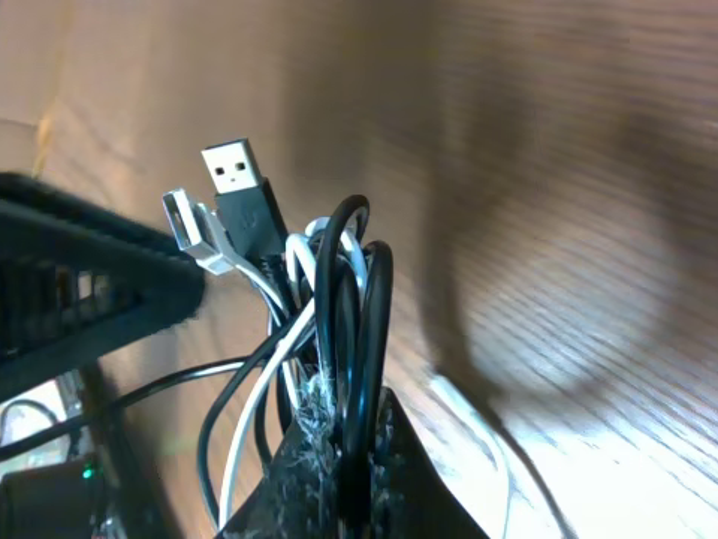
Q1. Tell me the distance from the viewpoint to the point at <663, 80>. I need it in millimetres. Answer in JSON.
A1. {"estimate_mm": 133}

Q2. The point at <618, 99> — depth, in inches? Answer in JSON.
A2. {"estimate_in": 5.5}

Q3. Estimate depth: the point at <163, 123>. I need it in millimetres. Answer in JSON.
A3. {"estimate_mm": 382}

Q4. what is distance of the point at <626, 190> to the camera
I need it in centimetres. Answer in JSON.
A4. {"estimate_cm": 13.8}

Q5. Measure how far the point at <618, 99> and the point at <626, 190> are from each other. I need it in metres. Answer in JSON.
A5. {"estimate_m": 0.027}

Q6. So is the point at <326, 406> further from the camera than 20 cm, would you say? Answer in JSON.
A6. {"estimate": false}

